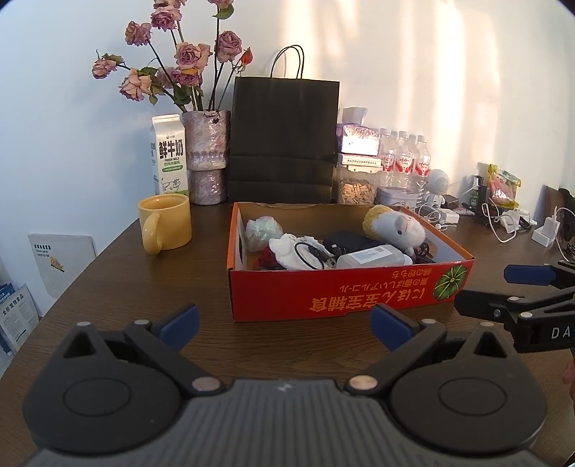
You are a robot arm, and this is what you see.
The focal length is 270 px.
Calculate the distance from the plush sheep @ (397, 226) to pixel (167, 111). Report lengths in inches. Just the number.
Answer:
27
Calculate the distance from the yellow mug @ (165, 224) to the seed jar @ (355, 187). Report lengths in inches. Just the number.
Answer:
18
Calculate the distance from the milk carton @ (169, 154) to the dark pouch @ (345, 240). Report lengths in inches. Just the number.
Answer:
17
Calculate the distance from the dark wooden table @ (143, 287) to the red cardboard box @ (334, 292). Report lengths in inches. Just the number.
Answer:
10
Calculate the distance from the greenish bag @ (264, 230) to the black paper bag @ (284, 140). Report lengths in inches. Just the number.
Answer:
12
Calculate the distance from pixel (249, 46) to pixel (452, 227). Report lengths in inches. Just the number.
Answer:
30
What distance separates the greenish bag @ (264, 230) from the camera (inches)? Just the number.
Answer:
16
camera to the plush sheep @ (397, 226) distance pls
Report lengths in inches. Just the number.
Answer:
15
